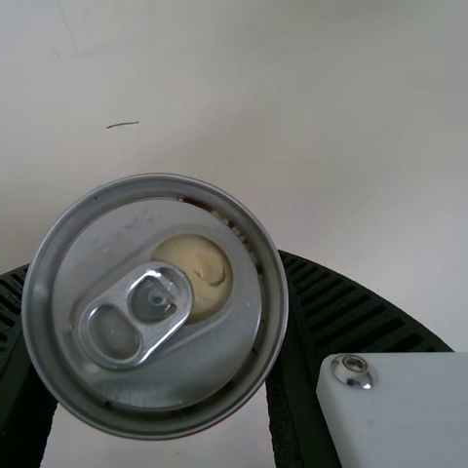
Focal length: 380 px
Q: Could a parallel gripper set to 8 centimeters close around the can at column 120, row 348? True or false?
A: True
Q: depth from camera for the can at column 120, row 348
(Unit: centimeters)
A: ~8.5 centimeters
